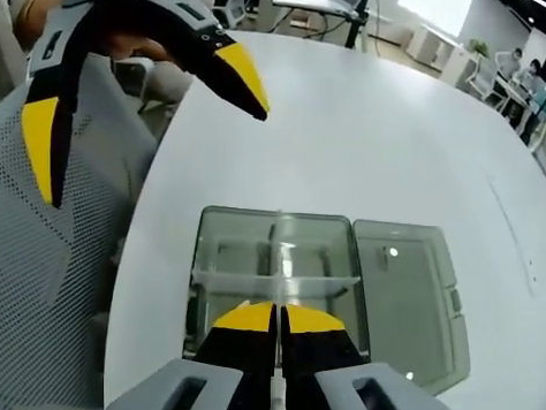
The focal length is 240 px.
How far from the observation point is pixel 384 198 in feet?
0.87

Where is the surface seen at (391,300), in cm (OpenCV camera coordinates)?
(9.5, 7.8, 17.0)

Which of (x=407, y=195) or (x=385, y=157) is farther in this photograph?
(x=385, y=157)

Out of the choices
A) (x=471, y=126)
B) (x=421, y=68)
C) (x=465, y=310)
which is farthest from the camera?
(x=421, y=68)

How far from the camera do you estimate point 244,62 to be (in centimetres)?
11.8

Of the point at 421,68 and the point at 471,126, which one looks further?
the point at 421,68

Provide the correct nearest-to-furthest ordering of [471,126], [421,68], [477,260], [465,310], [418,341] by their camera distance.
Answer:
1. [418,341]
2. [465,310]
3. [477,260]
4. [471,126]
5. [421,68]

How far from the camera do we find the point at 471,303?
196mm

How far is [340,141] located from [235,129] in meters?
0.14

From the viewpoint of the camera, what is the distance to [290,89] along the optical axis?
380mm

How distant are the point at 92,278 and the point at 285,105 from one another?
0.34 m

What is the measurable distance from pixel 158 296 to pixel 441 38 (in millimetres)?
4767

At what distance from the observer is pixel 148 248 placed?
0.646 feet

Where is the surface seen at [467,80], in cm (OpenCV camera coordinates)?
(265.6, -168.6, 220.7)

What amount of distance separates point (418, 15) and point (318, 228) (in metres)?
5.19

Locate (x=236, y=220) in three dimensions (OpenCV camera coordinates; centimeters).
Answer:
(-2.8, 1.2, 18.7)

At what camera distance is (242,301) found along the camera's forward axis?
0.18 m

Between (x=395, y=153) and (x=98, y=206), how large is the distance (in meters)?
0.38

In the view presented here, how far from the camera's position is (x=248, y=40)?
1.677 ft

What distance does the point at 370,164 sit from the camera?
11.69 inches

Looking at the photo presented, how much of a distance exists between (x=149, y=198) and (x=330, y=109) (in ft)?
0.96

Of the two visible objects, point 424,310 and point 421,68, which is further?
point 421,68

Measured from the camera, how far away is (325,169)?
0.914ft
